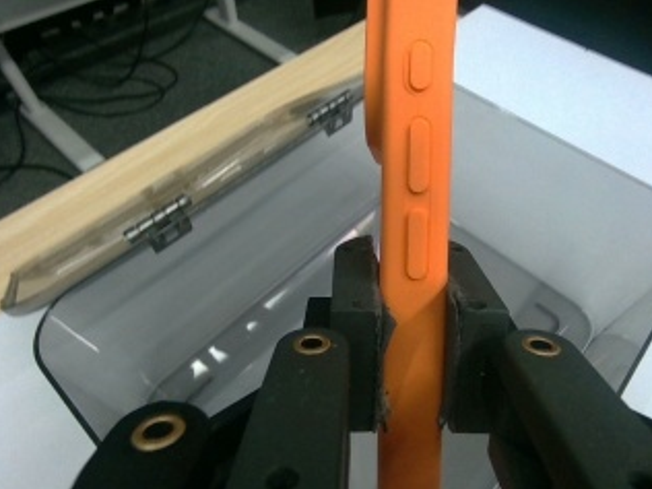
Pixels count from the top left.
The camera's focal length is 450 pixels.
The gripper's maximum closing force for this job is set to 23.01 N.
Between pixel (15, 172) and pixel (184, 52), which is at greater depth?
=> Pixel (184, 52)
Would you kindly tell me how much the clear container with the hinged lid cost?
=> Sorry, I can't tell its price from a photo.
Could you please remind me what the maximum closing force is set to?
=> It is 23.01 N.
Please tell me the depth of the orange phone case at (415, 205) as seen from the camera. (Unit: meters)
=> 0.081 meters
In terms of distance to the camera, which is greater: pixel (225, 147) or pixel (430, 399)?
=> Pixel (225, 147)
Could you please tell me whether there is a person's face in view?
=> No, there isn't.
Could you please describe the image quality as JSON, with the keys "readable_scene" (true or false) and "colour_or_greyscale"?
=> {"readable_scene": true, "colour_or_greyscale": "colour"}
